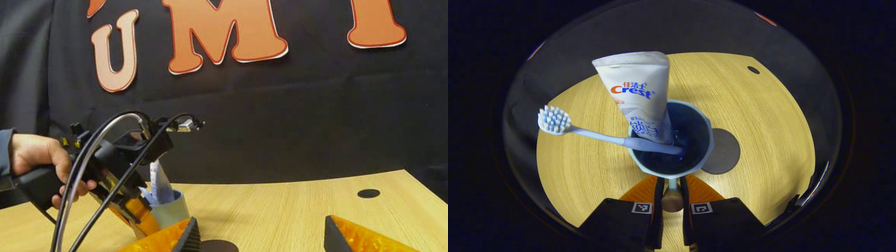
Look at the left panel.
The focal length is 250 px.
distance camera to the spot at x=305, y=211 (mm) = 454
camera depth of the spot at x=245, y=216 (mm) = 485
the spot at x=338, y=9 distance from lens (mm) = 488
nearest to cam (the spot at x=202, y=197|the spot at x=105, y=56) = spot at x=202, y=197
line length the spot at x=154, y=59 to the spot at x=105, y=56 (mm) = 278
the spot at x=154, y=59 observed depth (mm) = 750
